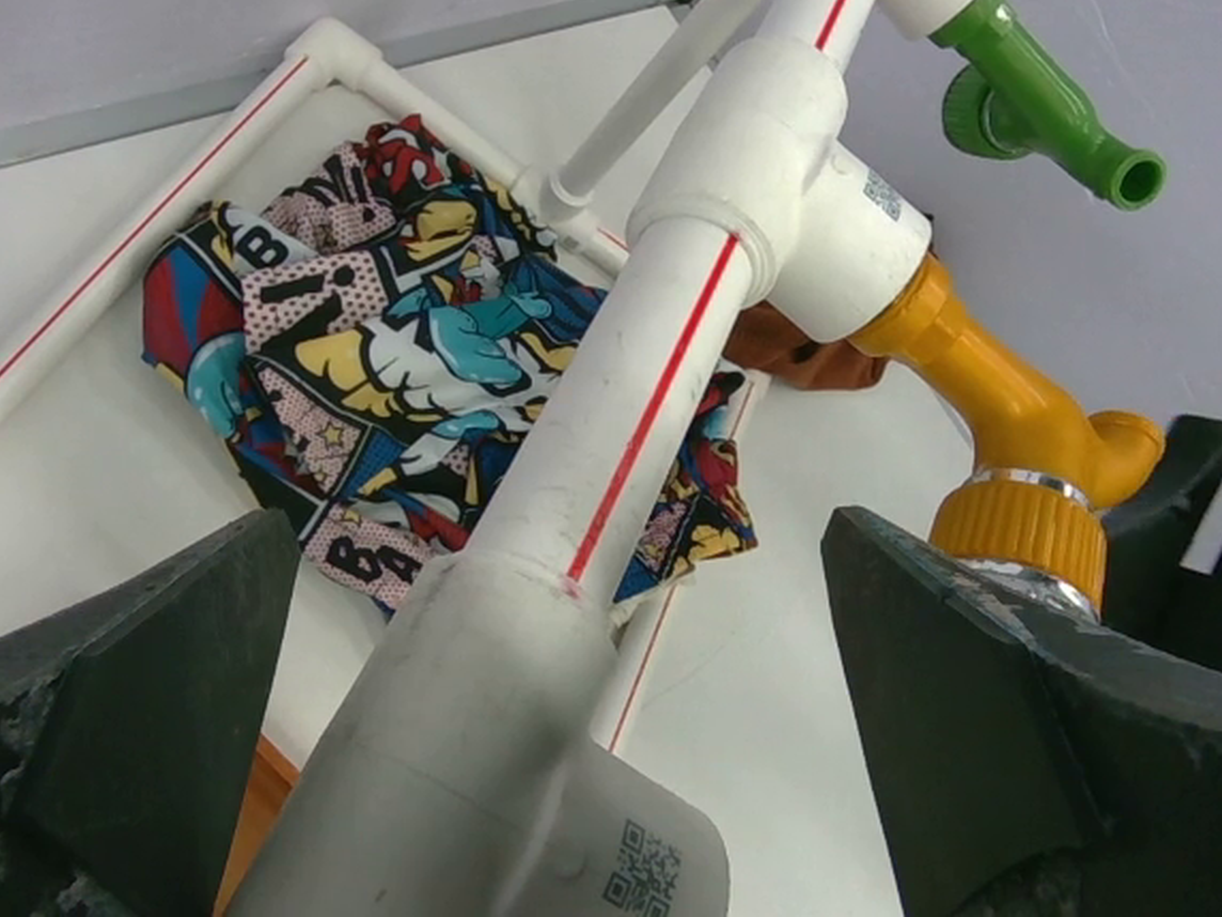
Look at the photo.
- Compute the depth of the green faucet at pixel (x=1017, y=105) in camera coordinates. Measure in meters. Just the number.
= 0.316
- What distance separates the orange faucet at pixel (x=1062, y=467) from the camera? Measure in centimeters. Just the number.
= 21.7
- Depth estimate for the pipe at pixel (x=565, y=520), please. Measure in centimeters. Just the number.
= 14.1
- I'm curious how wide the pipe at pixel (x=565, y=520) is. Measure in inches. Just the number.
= 0.9
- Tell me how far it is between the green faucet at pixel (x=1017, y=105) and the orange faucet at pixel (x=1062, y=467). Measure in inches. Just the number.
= 6.3
